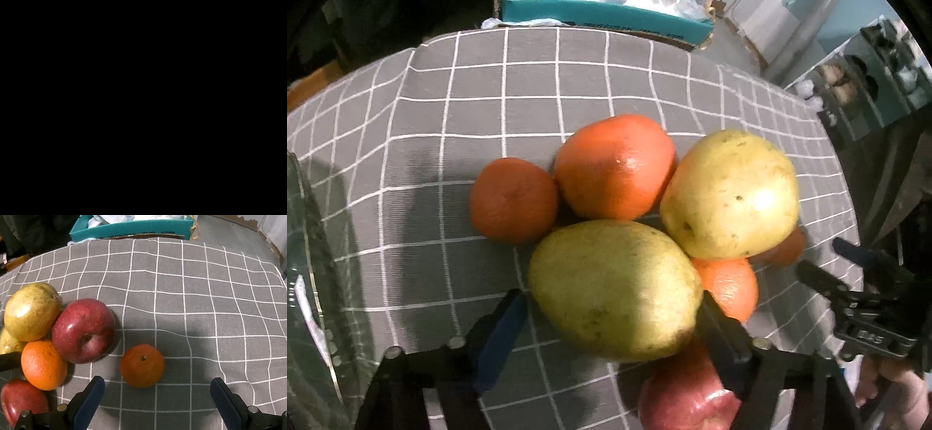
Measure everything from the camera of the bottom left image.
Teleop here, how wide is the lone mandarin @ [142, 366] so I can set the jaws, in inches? 1.7 inches.
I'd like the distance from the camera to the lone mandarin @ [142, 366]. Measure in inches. 5.1 inches.
